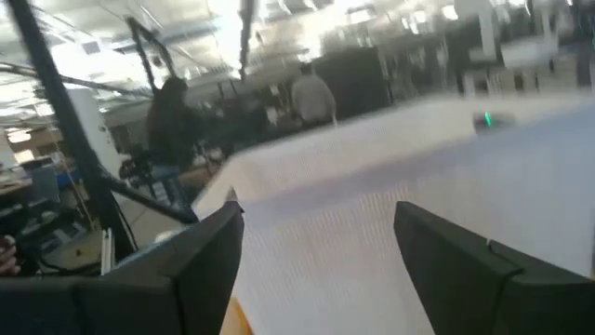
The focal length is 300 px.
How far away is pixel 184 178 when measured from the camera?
1989mm

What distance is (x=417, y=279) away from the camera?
0.094 metres

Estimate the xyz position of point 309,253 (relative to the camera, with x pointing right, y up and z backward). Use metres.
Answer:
(0.009, -0.066, -0.232)

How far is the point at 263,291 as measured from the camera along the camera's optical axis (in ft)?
0.779

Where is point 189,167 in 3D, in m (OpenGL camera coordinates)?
(-0.724, -0.002, -2.032)

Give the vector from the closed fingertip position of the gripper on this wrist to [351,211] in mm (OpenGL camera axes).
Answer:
(31, -15, -119)

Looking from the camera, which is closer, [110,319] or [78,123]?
[110,319]

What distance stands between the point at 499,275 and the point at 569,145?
272 mm

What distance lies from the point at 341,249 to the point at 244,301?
0.288 ft

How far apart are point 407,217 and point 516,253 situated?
34 millimetres

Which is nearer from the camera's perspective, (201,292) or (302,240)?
(201,292)

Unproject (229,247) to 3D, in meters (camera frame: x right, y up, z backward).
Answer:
(-0.019, -0.023, -0.086)

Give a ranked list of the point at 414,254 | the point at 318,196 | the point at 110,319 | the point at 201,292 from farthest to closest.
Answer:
the point at 318,196 → the point at 414,254 → the point at 201,292 → the point at 110,319

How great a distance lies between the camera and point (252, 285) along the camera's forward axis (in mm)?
235

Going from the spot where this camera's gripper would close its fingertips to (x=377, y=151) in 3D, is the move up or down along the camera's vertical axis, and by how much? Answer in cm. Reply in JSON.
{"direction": "up", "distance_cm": 4.7}

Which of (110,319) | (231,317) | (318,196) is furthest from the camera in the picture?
(231,317)

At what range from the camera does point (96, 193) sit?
695 mm

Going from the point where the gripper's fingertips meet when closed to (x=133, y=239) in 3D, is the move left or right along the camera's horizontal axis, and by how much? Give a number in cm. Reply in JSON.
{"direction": "left", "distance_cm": 41.6}

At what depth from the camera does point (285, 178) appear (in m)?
0.502

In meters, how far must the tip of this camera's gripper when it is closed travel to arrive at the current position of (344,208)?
0.121

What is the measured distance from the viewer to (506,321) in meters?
0.060

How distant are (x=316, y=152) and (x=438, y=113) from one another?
226mm

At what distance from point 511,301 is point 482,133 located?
21.0cm

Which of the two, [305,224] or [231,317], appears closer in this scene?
[305,224]

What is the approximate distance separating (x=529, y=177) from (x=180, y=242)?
288mm

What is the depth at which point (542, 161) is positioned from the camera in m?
0.252

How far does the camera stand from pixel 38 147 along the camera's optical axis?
332.3cm
